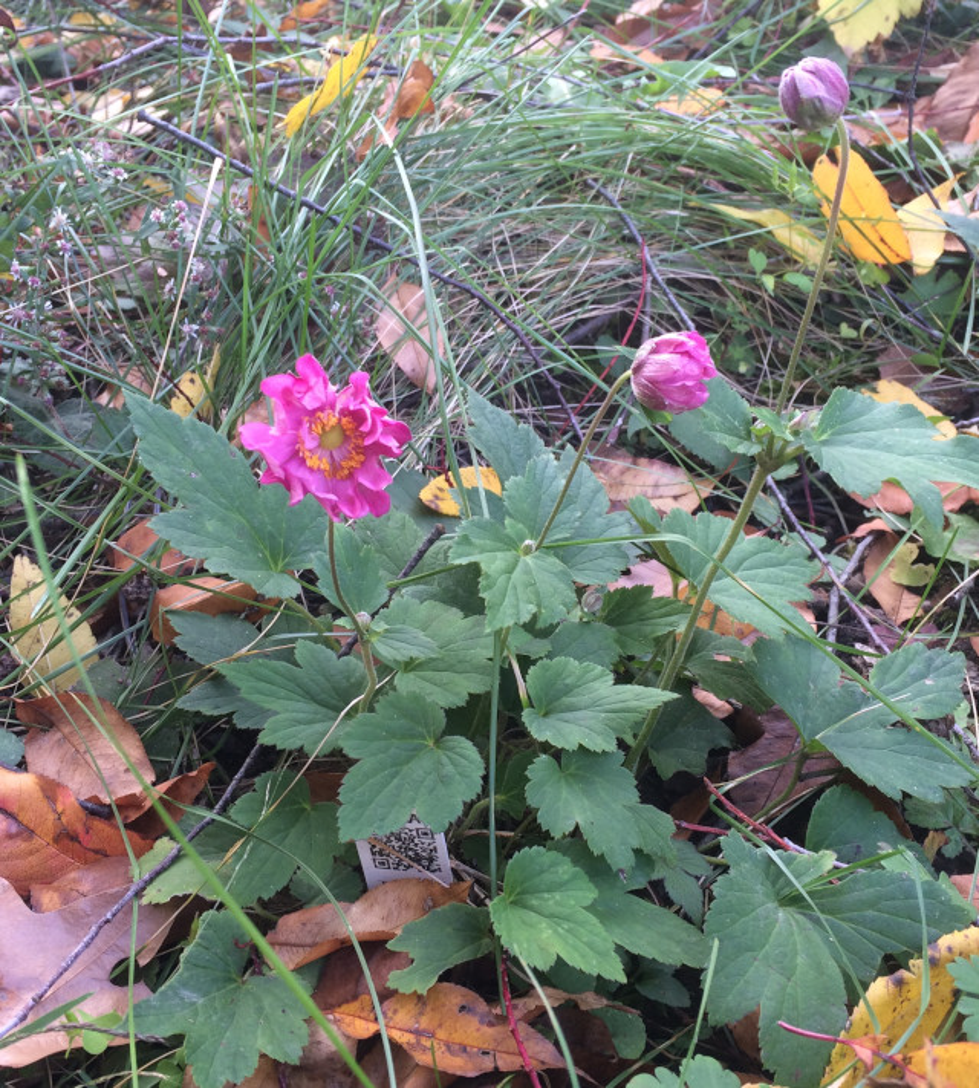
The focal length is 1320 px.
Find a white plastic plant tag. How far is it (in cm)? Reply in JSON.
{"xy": [406, 854], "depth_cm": 50.9}
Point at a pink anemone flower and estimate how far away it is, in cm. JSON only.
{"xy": [328, 441], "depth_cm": 47.3}
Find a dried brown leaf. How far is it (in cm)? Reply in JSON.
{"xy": [360, 918], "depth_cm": 50.5}
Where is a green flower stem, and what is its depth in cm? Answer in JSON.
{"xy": [699, 608], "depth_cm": 51.5}
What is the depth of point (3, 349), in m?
0.69
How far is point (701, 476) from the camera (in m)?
0.73
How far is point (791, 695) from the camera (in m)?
0.55
